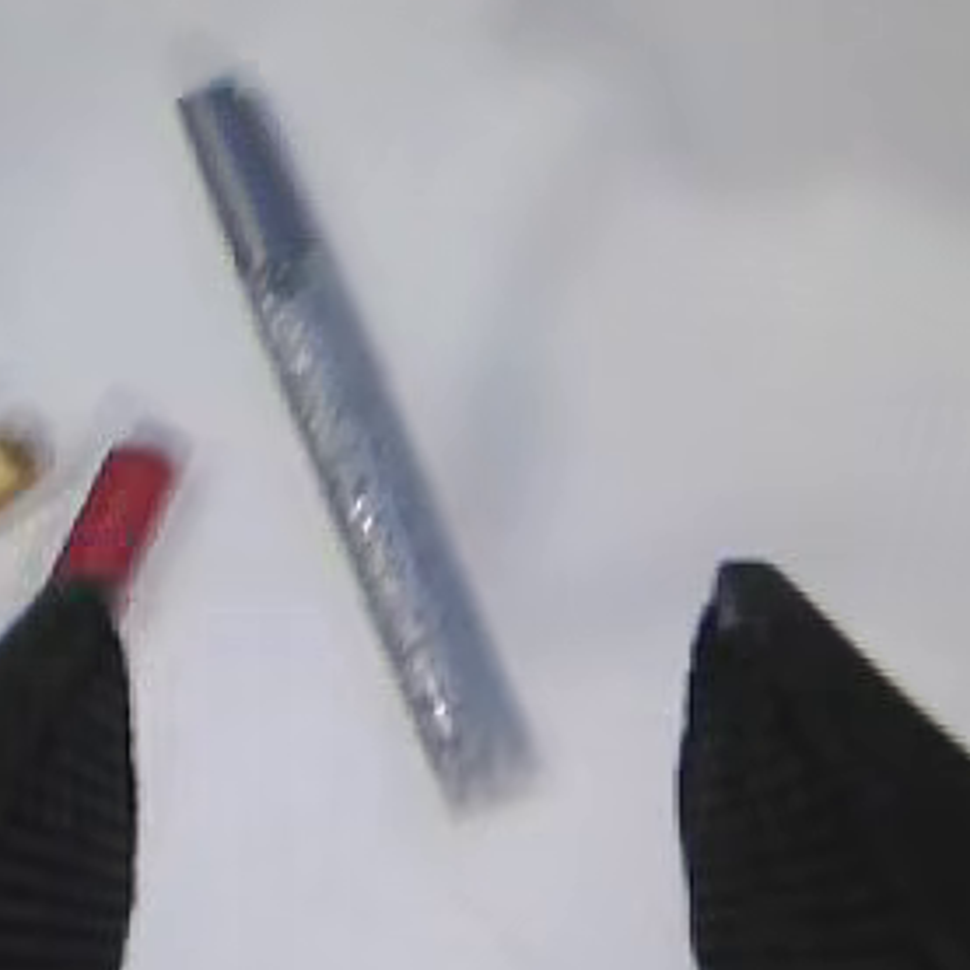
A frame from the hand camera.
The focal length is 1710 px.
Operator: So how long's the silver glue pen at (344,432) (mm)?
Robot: The real-world length of the silver glue pen at (344,432) comes to approximately 130 millimetres.
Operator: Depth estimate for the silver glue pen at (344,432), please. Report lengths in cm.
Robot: The estimated depth of the silver glue pen at (344,432) from the camera is 28.5 centimetres.
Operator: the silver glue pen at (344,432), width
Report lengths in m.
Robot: The real-world width of the silver glue pen at (344,432) is close to 0.017 metres.
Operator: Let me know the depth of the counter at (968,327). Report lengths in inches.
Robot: The counter at (968,327) sits 11.1 inches from the camera.
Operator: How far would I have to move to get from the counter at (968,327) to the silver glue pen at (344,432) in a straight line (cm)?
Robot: As the crow flies, the counter at (968,327) to the silver glue pen at (344,432) is 10.4 centimetres.
